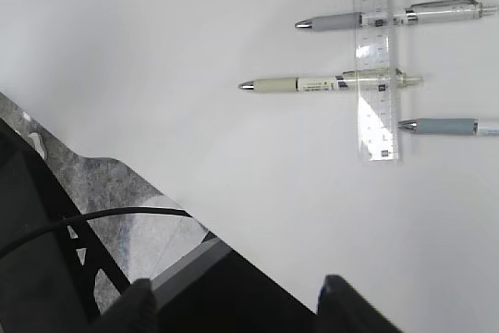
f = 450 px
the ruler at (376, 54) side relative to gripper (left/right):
Right
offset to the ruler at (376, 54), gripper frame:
Right by 4.6 inches, then up by 1.0 inches, then forward by 10.5 inches
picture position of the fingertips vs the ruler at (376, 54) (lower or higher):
Lower
